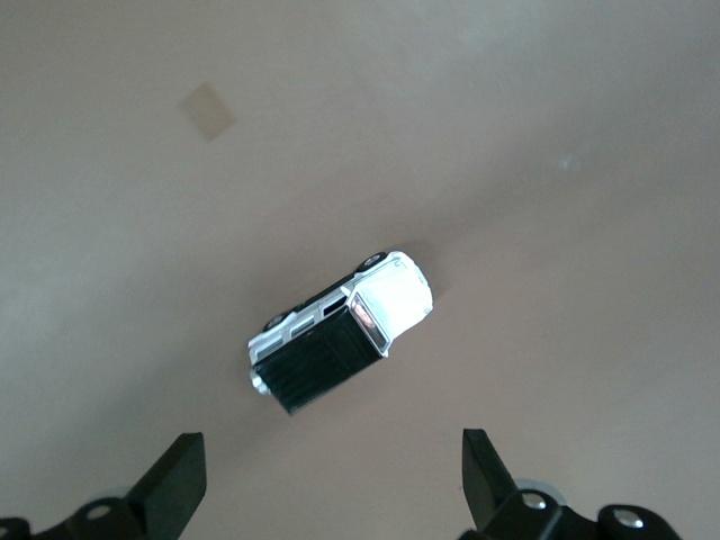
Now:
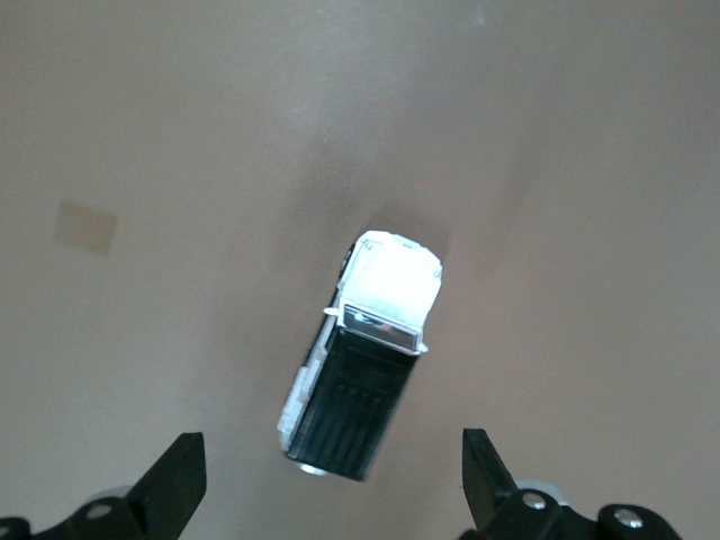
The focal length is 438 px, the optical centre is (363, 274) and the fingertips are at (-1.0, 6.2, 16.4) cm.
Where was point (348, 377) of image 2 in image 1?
[329, 342]
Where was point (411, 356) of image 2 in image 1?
[378, 354]
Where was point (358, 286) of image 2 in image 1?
[371, 285]
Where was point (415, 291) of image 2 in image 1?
[405, 313]
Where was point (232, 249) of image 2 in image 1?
[299, 198]
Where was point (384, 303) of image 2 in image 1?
[380, 307]
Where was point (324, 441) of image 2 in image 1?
[284, 373]
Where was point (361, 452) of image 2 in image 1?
[303, 395]
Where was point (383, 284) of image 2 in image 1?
[388, 294]
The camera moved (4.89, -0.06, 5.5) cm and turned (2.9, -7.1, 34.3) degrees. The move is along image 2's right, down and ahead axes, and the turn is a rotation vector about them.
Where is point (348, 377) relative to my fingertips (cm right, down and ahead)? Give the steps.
In image 1: (329, 342)
Lens distortion: small
With the camera's turn undone = (329, 342) rotated by (-2.9, 7.1, -34.3) degrees = (431, 355)
Parallax in x = 431 - 348 = 83 px
Pixels from centre = 431 - 363 = 68 px
Depth = (focal length · move right - pixels from centre · move ahead) / parallax = (438 · 4.89 - 68 · 5.5) / 83 = (2141.82 - 374) / 83 = 1767.82 / 83 = 21.3 cm
Right of the camera = (x - centre x) · depth / focal length = (348 - 363) · 21.3 / 438 = -0.7 cm
Down from the camera = (y - centre y) · depth / focal length = (377 - 274) · 21.3 / 438 = 5.0 cm
Offset = (right, down, depth) - fingertips = (-0.7, 5.0, 21.3) - (-1.0, 6.2, 16.4) = (0.3, -1.2, 4.9) cm
Between the fingers? no
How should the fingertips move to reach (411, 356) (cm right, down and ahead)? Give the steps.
In image 1: (378, 354)
Lens distortion: small
With the camera's turn undone = (378, 354) rotated by (-2.9, 7.1, -34.3) degrees = (481, 338)
Parallax in x = 481 - 411 = 70 px
Pixels from centre = 481 - 363 = 118 px
Depth = (focal length · move right - pixels from centre · move ahead) / parallax = (438 · 4.89 - 118 · 5.5) / 70 = (2141.82 - 649) / 70 = 1492.82 / 70 = 21.3 cm
Right of the camera = (x - centre x) · depth / focal length = (411 - 363) · 21.3 / 438 = 2.3 cm
Down from the camera = (y - centre y) · depth / focal length = (356 - 274) · 21.3 / 438 = 4.0 cm
Offset = (right, down, depth) - fingertips = (2.3, 4.0, 21.3) - (-1.0, 6.2, 16.4) = (3.3, -2.2, 4.9) cm
Between the fingers? no
